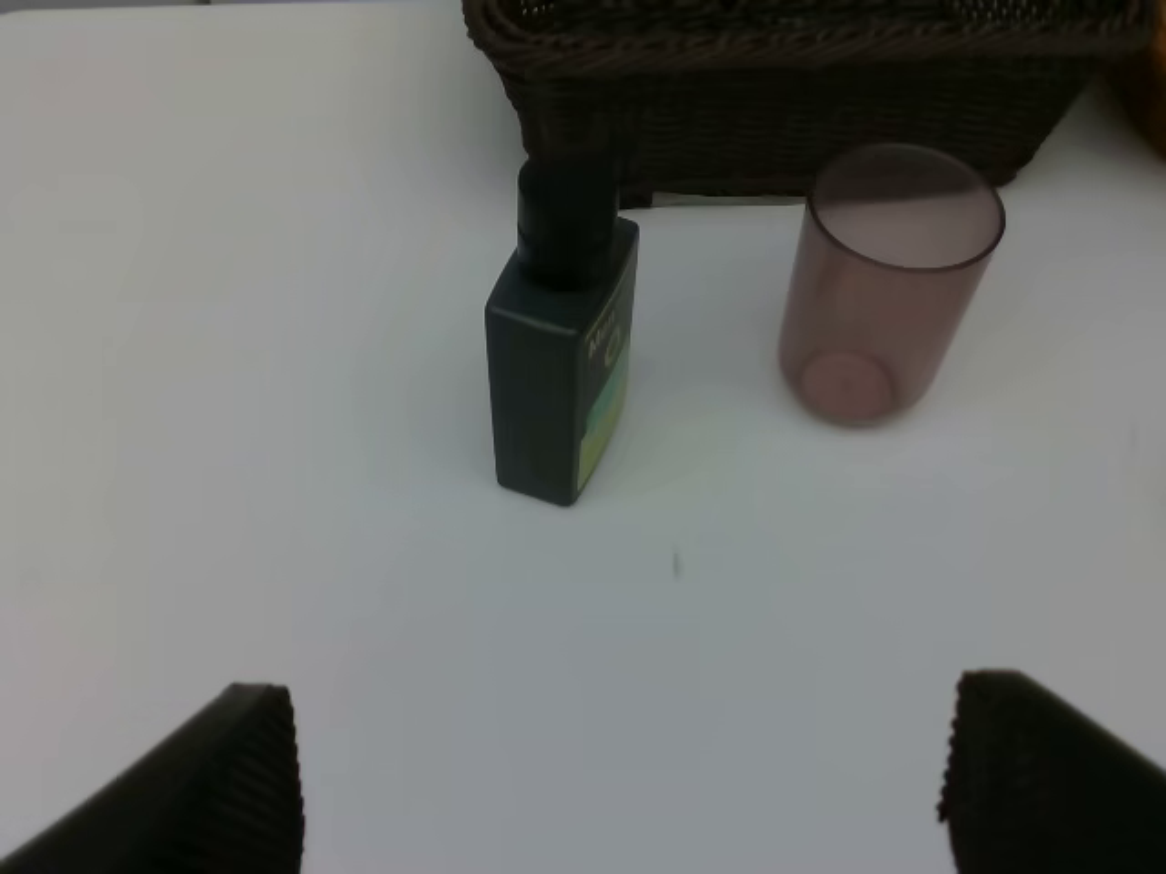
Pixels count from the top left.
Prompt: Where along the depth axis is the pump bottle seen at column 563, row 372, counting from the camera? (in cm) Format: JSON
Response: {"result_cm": 35.4}

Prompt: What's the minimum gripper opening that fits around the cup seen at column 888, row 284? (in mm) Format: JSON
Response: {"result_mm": 64}

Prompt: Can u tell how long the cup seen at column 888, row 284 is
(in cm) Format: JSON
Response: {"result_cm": 11.0}

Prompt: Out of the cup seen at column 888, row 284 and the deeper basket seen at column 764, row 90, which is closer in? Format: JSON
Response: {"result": "cup"}

